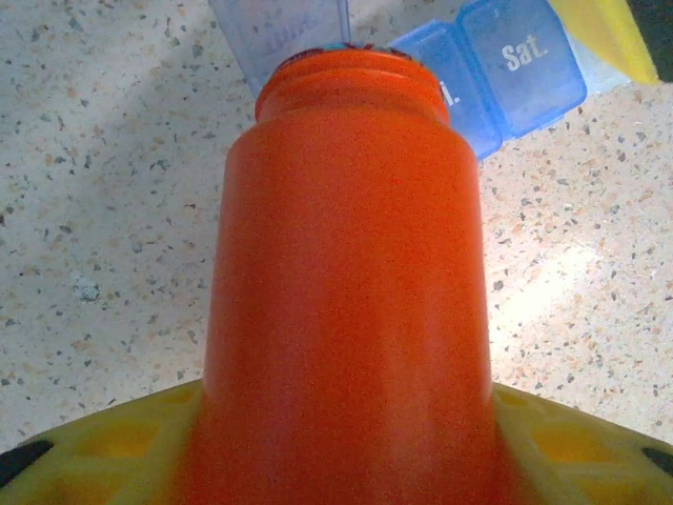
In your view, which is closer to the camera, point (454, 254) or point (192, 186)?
point (454, 254)

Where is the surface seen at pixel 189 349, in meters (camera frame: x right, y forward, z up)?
(-0.049, 0.136, -0.033)

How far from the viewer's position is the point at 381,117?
65mm

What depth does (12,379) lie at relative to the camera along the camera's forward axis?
0.430 ft

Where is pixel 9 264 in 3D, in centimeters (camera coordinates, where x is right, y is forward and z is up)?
(-10.3, 12.7, -0.4)

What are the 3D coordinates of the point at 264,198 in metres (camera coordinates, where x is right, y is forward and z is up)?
(-0.011, 0.064, 0.008)

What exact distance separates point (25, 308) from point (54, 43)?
8.2 cm

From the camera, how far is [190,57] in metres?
0.12

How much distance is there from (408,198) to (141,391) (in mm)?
119

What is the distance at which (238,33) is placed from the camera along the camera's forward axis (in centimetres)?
12.6

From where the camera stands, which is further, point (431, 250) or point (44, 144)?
point (44, 144)

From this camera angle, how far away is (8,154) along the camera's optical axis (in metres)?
0.12

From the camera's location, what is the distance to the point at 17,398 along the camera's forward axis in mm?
132

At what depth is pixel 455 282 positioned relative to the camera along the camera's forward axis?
64mm

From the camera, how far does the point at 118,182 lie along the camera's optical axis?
0.13m

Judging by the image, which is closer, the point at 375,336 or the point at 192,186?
the point at 375,336

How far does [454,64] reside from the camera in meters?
0.11

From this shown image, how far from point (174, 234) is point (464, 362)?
0.10m

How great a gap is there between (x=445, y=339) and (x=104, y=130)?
0.12 m

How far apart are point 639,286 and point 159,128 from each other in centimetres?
17.6

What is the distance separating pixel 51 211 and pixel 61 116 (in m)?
0.03
